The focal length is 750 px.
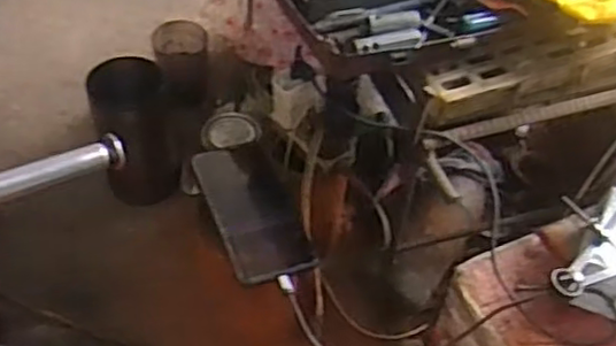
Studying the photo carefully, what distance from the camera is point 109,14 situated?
1230 millimetres

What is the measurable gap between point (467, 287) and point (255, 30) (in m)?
0.501

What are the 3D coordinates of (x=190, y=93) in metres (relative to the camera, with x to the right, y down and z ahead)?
(-0.168, -0.112, 1.079)

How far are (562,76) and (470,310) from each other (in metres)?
0.235

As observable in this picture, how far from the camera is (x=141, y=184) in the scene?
3.102ft

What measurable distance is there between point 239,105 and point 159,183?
17.0cm

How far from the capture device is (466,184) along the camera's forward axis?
0.863 meters

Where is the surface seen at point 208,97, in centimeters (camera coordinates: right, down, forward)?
(-14.1, -10.7, 107.6)

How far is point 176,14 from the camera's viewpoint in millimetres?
1242

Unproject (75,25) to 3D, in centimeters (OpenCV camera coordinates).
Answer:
(-37.0, -23.3, 120.8)

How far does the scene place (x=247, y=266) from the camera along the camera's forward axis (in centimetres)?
68.2

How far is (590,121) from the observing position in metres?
1.042

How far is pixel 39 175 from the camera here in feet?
1.264

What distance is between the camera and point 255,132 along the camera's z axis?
2.838ft

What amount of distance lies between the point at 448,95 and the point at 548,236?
0.230m

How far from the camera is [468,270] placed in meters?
0.739
